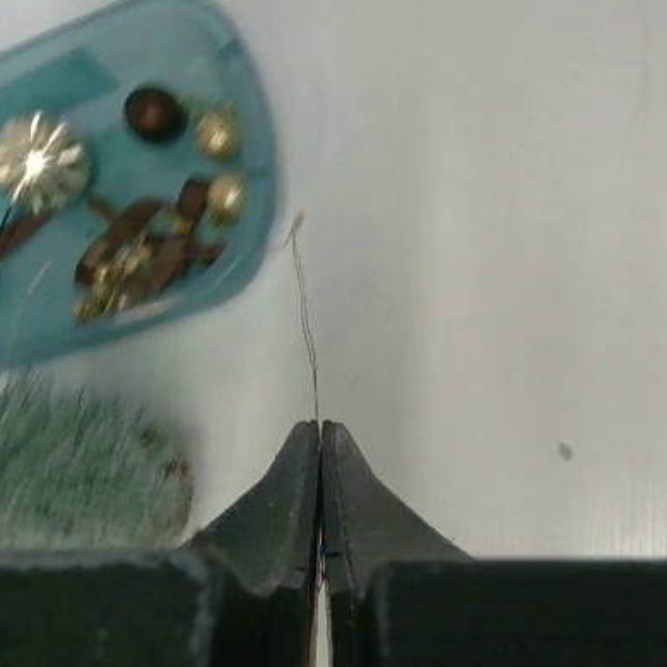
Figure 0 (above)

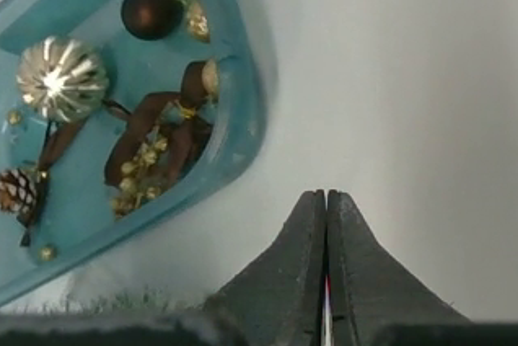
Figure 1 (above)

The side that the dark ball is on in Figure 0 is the left.
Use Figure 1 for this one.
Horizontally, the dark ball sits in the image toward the left.
